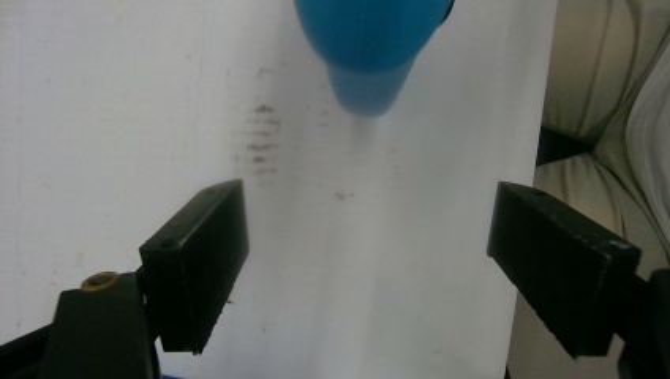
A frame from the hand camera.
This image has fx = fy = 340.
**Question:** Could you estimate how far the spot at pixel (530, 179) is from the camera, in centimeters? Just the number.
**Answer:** 29

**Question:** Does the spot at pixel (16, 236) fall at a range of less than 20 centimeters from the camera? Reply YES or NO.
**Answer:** NO.

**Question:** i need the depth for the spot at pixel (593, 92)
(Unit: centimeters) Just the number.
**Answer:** 41

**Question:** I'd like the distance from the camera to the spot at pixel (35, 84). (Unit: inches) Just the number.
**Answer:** 13

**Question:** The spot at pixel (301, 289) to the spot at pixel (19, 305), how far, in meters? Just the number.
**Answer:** 0.29

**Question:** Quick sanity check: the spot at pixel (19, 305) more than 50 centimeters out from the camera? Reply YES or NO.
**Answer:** NO.

